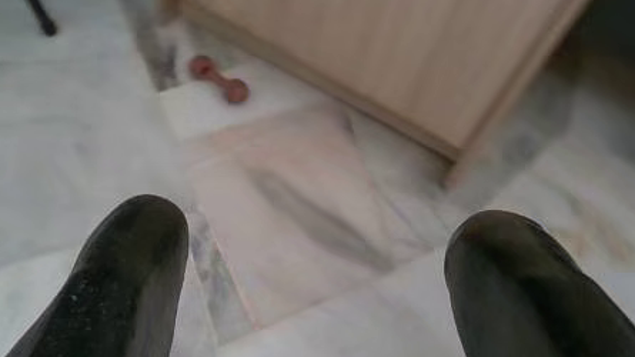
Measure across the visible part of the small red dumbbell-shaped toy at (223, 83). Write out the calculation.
Actual size ≈ 11.2 cm
Edge pixels: (191, 59), (245, 99)
Size in the image = √((245 - 191)² + (99 - 59)²) = 67 px
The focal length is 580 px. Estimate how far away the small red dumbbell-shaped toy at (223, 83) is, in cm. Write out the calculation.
Distance from the camera = focal length × actual size / size in the image = 580 × 11.2 / 67 = 97.0 cm
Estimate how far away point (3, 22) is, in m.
0.950
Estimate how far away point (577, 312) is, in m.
0.070
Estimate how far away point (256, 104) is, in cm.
93.7
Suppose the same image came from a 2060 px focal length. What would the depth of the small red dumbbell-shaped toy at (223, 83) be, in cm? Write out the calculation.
Distance from the camera = focal length × actual size / size in the image = 2060 × 11.2 / 67 = 344.4 cm
